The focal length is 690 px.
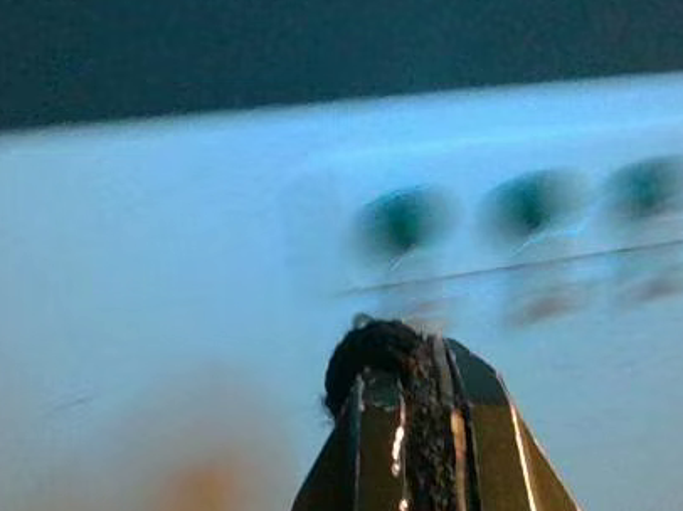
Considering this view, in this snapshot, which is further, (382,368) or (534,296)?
(534,296)

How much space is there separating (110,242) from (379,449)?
0.452ft

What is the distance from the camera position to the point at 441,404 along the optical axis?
0.284 ft

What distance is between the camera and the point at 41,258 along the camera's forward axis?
7.60 inches

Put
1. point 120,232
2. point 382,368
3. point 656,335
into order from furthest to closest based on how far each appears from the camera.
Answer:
point 656,335
point 120,232
point 382,368

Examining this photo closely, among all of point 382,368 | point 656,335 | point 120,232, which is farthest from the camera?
point 656,335

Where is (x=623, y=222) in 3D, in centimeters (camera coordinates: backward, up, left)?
(-23.8, 1.1, -9.6)

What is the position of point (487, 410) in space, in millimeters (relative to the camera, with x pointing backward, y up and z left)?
(-85, -19, -18)

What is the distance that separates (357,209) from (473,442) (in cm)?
13.6

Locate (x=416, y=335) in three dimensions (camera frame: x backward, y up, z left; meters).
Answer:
(-0.106, -0.012, -0.011)

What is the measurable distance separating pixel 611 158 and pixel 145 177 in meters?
0.152

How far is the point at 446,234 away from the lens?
0.721 feet

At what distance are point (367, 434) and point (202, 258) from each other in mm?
128

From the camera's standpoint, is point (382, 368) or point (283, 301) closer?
point (382, 368)

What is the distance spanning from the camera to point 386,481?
77 millimetres

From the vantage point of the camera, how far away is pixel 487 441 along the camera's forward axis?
8.1cm

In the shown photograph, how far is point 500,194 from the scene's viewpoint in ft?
0.731

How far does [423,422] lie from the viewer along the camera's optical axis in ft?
0.277

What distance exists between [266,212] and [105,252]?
0.048 meters

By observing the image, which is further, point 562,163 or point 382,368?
point 562,163

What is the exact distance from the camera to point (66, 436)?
0.206 metres

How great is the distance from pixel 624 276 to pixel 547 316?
0.032m

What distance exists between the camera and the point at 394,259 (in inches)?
8.51
